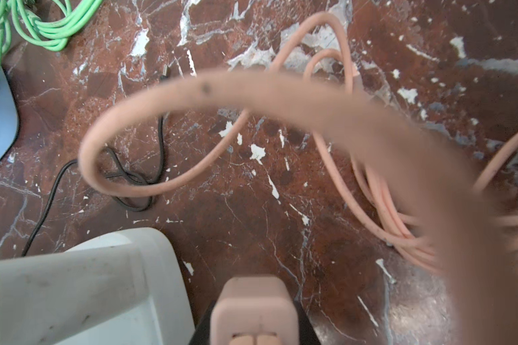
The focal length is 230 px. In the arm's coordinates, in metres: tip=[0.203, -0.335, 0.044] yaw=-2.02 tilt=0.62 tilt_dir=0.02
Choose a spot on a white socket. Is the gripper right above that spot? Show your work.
White socket: pixel (146, 334)
Going straight down, the gripper lands at: (275, 287)
Gap right in the picture ≈ -0.064 m
Gap up in the picture ≈ -0.020 m
Picture right, in the arm's axes = (cos(yaw), sin(yaw)) = (cos(-2.02), sin(-2.02)) = (-0.434, -0.901)
Picture up, in the arm's axes = (-sin(yaw), cos(yaw)) = (0.901, -0.434)
Move = gap right × picture right + gap up × picture up = -0.064 × (-0.434, -0.901) + (-0.020) × (0.901, -0.434) = (0.010, 0.066) m
New position = tip + move = (0.203, -0.335) + (0.010, 0.066) = (0.213, -0.269) m
Distance to move = √(0.010² + 0.066²) = 0.067 m
Lined up (within 0.02 m)? 0.067 ≥ 0.02, so no
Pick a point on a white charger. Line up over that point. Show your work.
White charger: pixel (36, 300)
Going straight down, the gripper lands at: (275, 287)
Gap right in the picture ≈ -0.066 m
Gap up in the picture ≈ 0.013 m, ignoring height (the point only appears below the landing spot because of the viewpoint)
Picture right, in the arm's axes = (cos(yaw), sin(yaw)) = (cos(-2.02), sin(-2.02)) = (-0.434, -0.901)
Picture up, in the arm's axes = (-sin(yaw), cos(yaw)) = (0.901, -0.434)
Move = gap right × picture right + gap up × picture up = -0.066 × (-0.434, -0.901) + 0.013 × (0.901, -0.434) = (0.040, 0.054) m
New position = tip + move = (0.203, -0.335) + (0.040, 0.054) = (0.243, -0.281) m
Distance to move = √(0.040² + 0.054²) = 0.067 m
Lined up already (within 0.02 m)? 0.067 ≥ 0.02, so no
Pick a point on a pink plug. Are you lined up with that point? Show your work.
Pink plug: pixel (253, 307)
Going straight down, the gripper lands at: (275, 287)
Gap right in the picture ≈ 0.009 m, ignoring height (the point only appears left of the landing spot because of the viewpoint)
Gap up in the picture ≈ 0.016 m, ignoring height (the point only appears below the landing spot because of the viewpoint)
Picture right, in the arm's axes = (cos(yaw), sin(yaw)) = (cos(-2.02), sin(-2.02)) = (-0.434, -0.901)
Picture up, in the arm's axes = (-sin(yaw), cos(yaw)) = (0.901, -0.434)
Move = gap right × picture right + gap up × picture up = 0.009 × (-0.434, -0.901) + 0.016 × (0.901, -0.434) = (0.011, -0.015) m
New position = tip + move = (0.203, -0.335) + (0.011, -0.015) = (0.214, -0.350) m
Distance to move = √(0.011² + (-0.015)²) = 0.019 m
Lined up (within 0.02 m)? 0.019 < 0.02, so yes
